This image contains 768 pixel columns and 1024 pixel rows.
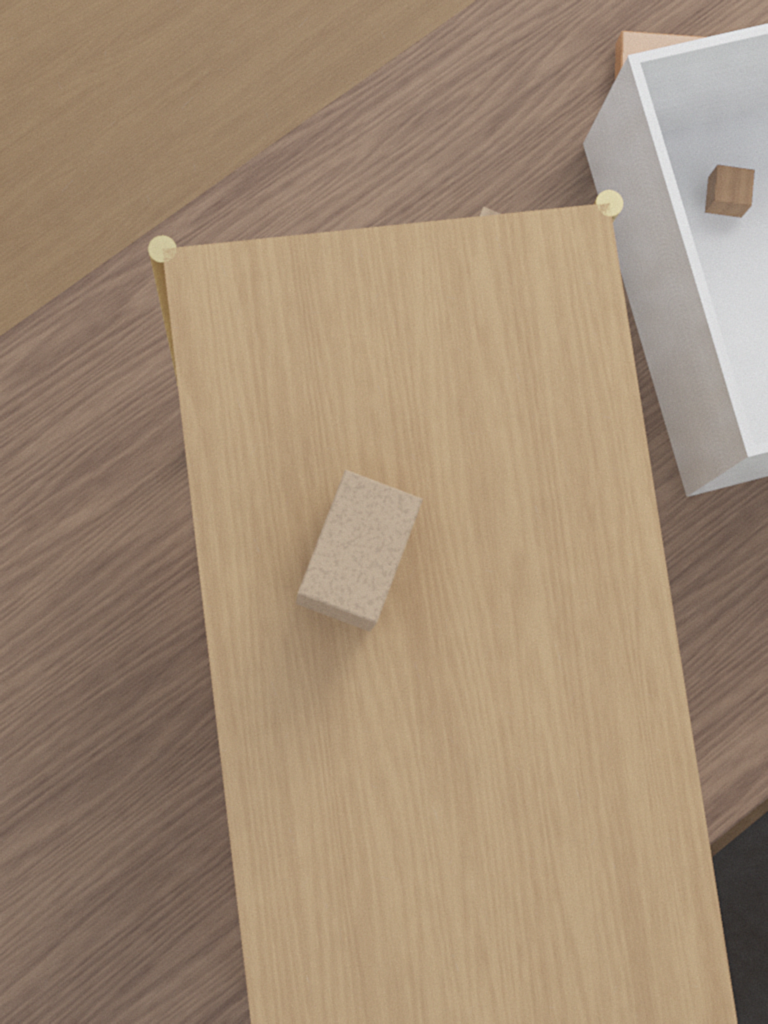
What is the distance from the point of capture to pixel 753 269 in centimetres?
135.7

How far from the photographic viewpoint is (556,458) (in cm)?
83.6

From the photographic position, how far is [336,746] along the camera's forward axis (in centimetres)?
80.6

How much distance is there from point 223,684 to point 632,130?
61.5 centimetres

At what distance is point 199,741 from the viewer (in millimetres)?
1270

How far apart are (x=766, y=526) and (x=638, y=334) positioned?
0.601 feet

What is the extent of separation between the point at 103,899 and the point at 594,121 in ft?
2.314

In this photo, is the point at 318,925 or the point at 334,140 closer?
the point at 318,925

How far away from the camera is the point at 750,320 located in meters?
1.350

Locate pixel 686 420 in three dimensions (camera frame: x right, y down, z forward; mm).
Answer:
(230, -70, 1278)

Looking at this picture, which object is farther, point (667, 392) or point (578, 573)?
point (667, 392)

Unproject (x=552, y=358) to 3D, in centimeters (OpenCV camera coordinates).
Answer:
(8.5, -7.7, 84.4)

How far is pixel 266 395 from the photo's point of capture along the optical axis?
830 millimetres

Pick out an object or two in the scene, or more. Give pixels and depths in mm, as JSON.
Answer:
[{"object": "box", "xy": [358, 551], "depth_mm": 772}]

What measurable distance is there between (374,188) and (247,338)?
0.545 meters

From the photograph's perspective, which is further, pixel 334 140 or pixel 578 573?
pixel 334 140

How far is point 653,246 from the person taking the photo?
125.1 centimetres

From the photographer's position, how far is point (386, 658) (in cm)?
81.5
